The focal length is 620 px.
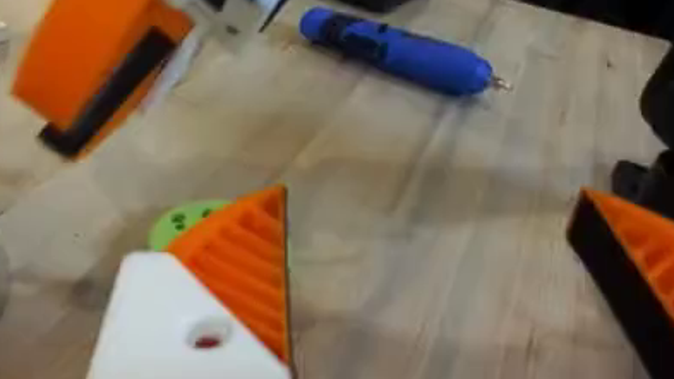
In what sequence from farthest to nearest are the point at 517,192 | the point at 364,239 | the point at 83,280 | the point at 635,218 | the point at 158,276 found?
1. the point at 517,192
2. the point at 364,239
3. the point at 83,280
4. the point at 635,218
5. the point at 158,276

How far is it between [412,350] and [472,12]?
0.601 metres

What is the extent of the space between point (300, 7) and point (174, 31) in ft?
1.780

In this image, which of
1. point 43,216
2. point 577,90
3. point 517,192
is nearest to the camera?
point 43,216

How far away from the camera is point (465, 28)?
79.8 cm

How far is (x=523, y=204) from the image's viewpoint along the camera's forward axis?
0.506m

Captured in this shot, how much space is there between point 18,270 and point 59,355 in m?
0.070

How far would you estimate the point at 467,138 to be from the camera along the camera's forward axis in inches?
22.70

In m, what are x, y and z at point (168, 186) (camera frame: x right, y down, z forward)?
(-0.122, -0.002, 0.444)

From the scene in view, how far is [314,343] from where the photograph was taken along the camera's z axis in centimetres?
35.6

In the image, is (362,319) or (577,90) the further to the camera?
(577,90)

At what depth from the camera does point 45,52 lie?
0.587 feet

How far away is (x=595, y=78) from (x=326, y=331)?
525 mm

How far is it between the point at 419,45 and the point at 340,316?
1.120ft

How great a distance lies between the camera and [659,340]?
0.442 ft

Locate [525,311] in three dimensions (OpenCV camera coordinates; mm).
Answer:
(119, 77, 409)

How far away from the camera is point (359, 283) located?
0.401 meters

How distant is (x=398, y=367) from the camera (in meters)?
0.354

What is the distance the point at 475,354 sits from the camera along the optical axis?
14.71 inches

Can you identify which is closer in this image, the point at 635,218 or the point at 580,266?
the point at 635,218

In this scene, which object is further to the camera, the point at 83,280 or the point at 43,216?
the point at 43,216

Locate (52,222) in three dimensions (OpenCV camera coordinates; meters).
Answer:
(-0.184, 0.021, 0.392)

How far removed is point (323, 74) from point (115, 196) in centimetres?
27.5
